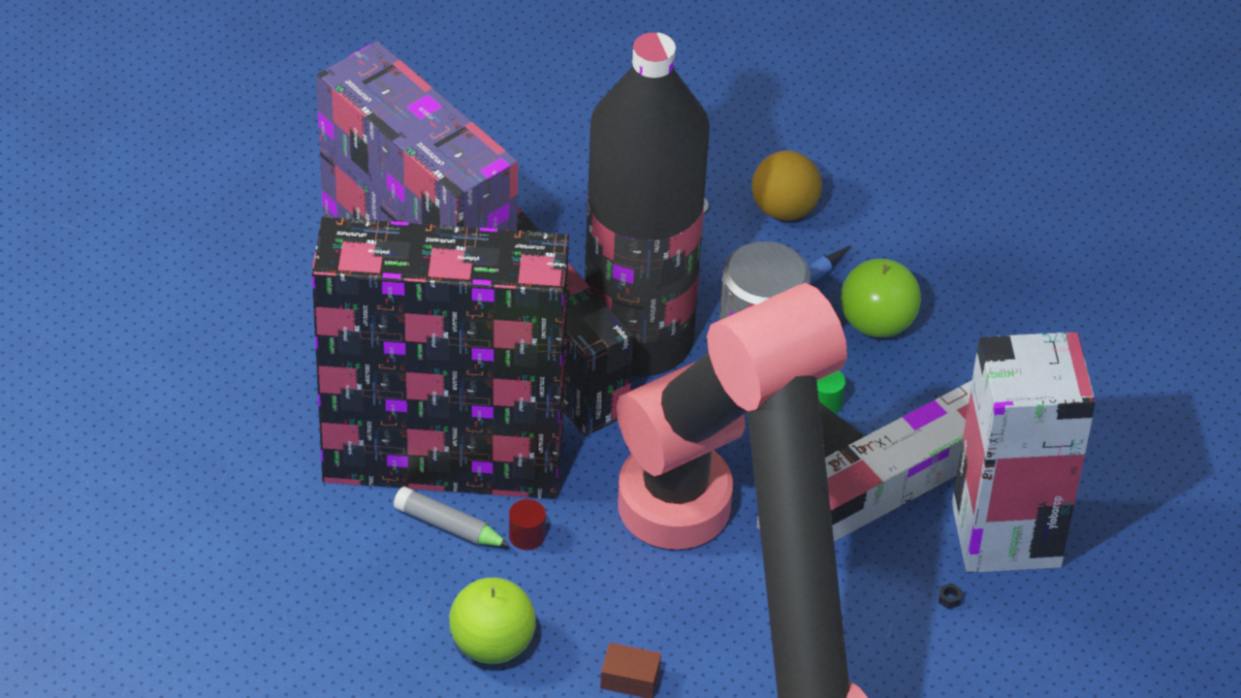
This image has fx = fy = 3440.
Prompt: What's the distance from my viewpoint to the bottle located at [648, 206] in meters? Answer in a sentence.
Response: In this image, the depth of the bottle located at [648, 206] is roughly 2.53 m.

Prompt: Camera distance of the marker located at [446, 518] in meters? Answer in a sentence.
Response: From the lens, the marker located at [446, 518] is about 2.56 m away.

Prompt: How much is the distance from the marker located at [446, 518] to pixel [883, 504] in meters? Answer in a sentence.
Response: A string stretched from the marker located at [446, 518] to pixel [883, 504] would measure 0.33 m.

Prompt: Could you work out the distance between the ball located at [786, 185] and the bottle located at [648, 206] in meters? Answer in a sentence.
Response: In the real scene, the ball located at [786, 185] and the bottle located at [648, 206] are separated by 0.25 m, point to point.

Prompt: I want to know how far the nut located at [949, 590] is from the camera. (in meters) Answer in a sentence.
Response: Relative to the camera, the nut located at [949, 590] sits at a depth of 2.54 m.

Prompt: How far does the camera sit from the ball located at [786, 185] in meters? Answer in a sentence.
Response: In camera coordinates, the ball located at [786, 185] has a depth of 2.75 m.

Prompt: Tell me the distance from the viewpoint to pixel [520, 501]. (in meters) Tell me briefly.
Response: Looking through the camera, pixel [520, 501] is about 2.56 m away.

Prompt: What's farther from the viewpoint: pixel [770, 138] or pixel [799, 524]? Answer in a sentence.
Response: Measured from the camera, the farther of pixel [770, 138] and pixel [799, 524] is pixel [770, 138].

